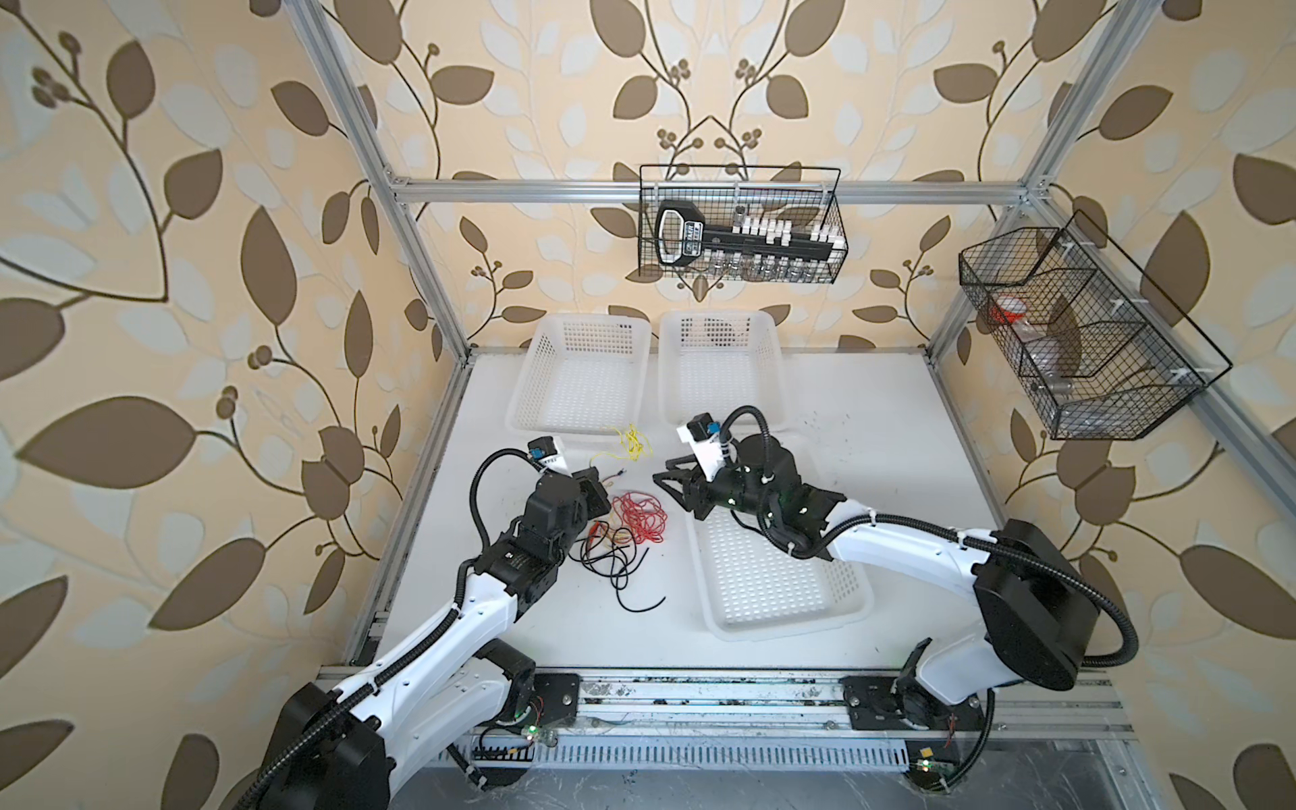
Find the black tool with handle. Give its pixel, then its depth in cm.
(683, 237), 85.7 cm
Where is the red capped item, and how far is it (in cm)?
(1006, 310), 81.7 cm
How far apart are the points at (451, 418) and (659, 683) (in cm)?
71.3
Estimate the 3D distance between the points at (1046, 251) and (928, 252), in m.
0.223
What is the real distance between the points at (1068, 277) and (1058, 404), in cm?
29.9
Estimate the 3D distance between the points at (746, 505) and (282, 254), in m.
0.749
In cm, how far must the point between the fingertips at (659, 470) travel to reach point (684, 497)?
8.3
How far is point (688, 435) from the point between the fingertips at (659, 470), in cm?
11.5
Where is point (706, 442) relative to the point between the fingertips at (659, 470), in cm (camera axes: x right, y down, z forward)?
6.7, -5.3, -9.6
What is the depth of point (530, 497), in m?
0.603
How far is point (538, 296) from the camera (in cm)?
113.6
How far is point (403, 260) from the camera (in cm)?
102.7
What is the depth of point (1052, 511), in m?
0.886
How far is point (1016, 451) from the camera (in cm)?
99.1
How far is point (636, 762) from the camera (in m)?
0.708
